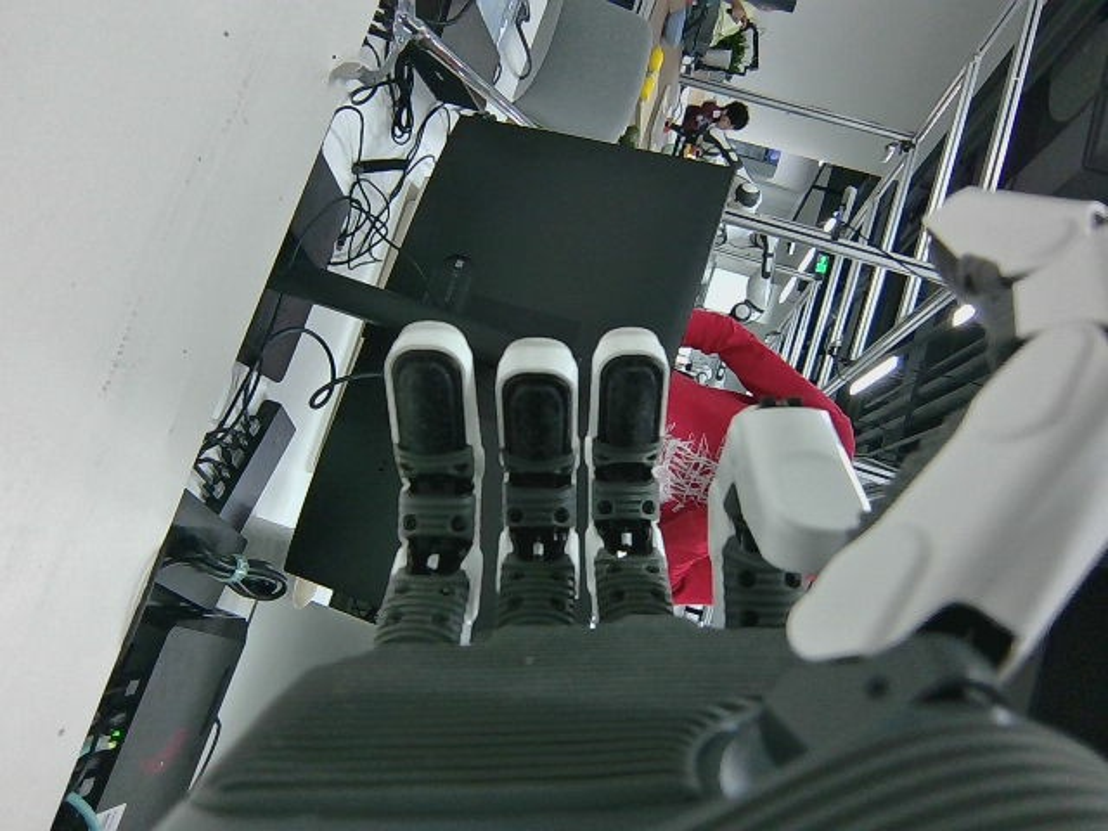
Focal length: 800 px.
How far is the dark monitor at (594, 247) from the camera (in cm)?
87.4
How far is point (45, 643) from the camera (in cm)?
54.4
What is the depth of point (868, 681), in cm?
9.5
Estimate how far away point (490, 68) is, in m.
1.071
